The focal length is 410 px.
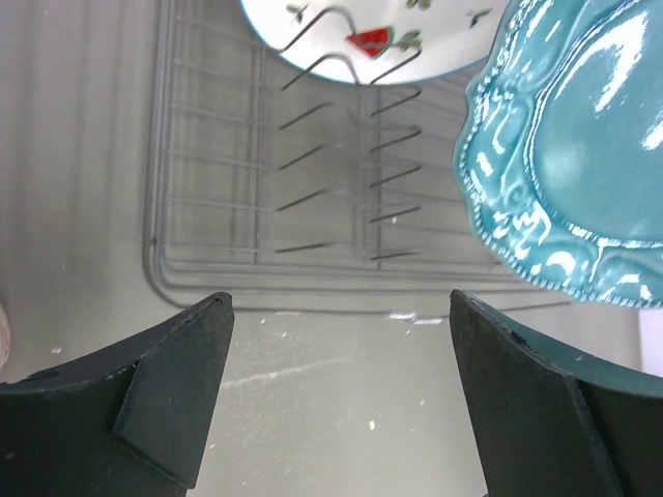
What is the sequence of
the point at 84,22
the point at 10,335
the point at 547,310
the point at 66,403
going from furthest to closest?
the point at 547,310 > the point at 84,22 > the point at 10,335 > the point at 66,403

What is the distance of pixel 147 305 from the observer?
0.866 ft

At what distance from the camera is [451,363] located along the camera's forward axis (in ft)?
1.364

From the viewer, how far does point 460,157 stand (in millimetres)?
201

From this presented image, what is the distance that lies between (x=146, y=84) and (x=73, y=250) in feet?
0.388

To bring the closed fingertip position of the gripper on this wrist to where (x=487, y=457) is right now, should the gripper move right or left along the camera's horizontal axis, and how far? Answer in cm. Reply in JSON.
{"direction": "right", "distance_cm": 4.0}

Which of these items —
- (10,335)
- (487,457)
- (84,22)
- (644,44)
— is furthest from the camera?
(84,22)

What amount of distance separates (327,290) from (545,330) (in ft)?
1.081

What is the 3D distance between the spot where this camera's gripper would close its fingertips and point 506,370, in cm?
6.7

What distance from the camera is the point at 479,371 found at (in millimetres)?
116

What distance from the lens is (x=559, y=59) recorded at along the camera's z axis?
0.182 metres

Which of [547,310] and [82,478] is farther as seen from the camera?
[547,310]

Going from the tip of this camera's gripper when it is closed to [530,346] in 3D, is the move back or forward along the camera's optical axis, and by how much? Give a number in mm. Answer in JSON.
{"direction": "back", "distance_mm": 58}

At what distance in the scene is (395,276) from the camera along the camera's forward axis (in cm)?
37.9

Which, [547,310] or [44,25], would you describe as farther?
[547,310]

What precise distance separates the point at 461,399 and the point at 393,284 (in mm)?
154

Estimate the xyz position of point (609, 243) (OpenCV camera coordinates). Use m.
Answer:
(0.144, -0.003, 0.211)

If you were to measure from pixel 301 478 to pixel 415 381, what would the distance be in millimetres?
137

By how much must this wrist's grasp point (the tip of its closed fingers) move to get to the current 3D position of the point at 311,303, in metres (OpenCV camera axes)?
(-0.022, 0.025, 0.181)

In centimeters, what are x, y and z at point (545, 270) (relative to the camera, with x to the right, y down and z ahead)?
(11.3, 1.2, 21.7)

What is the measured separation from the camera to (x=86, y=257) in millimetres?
246

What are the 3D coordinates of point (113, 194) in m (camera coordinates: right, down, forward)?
(-0.142, -0.035, 0.255)

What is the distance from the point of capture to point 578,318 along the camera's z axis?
556 millimetres

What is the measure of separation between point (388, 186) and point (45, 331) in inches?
11.15

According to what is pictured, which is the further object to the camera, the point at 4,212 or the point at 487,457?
the point at 4,212

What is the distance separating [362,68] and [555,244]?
218mm

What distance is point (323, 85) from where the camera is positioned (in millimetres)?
344
